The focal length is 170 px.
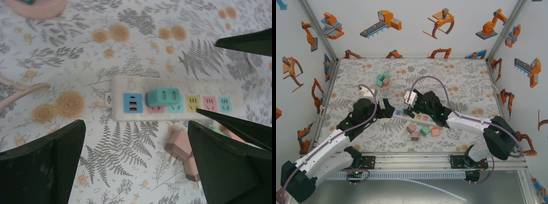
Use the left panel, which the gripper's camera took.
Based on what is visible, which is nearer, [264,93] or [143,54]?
[143,54]

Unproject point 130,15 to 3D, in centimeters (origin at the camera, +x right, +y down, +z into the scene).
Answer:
(-0.9, -18.6, 35.2)

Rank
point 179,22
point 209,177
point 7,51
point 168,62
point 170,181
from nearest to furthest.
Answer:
point 209,177, point 7,51, point 170,181, point 168,62, point 179,22

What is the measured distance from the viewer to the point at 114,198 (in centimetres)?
27.1

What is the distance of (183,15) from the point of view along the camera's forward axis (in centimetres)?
40.7

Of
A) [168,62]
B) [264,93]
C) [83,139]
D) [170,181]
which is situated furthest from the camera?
[264,93]

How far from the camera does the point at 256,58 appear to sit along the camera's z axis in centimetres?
47.2

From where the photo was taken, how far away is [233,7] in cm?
48.3

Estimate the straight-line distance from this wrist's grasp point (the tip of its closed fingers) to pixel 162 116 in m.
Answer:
0.155

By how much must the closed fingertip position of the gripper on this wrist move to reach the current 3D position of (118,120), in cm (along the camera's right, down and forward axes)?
(-2.7, 1.1, 12.2)

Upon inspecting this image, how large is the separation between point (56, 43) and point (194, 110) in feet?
0.918

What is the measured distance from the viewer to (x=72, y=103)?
27.8 cm

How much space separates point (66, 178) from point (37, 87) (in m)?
0.199

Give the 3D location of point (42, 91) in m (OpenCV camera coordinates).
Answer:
(-0.148, -0.018, 0.266)

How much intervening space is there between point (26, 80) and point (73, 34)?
11.4 cm

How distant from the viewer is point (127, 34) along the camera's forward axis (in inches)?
13.41

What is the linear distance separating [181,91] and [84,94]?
18.0cm

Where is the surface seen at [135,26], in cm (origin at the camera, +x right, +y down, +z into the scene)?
(0.3, -16.1, 35.2)

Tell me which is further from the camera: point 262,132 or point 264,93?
point 264,93

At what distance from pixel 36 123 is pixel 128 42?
224 millimetres

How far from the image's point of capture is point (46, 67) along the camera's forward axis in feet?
0.900

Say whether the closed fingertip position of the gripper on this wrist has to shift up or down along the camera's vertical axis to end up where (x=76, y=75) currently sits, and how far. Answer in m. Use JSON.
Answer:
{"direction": "up", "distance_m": 0.066}

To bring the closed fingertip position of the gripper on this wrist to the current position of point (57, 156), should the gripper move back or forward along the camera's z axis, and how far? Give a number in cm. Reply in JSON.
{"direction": "back", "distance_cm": 5.2}

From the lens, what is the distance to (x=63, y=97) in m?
0.275

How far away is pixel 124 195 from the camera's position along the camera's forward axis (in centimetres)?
27.7

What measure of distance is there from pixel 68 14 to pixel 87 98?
16.3 centimetres

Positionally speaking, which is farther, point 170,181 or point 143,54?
point 143,54
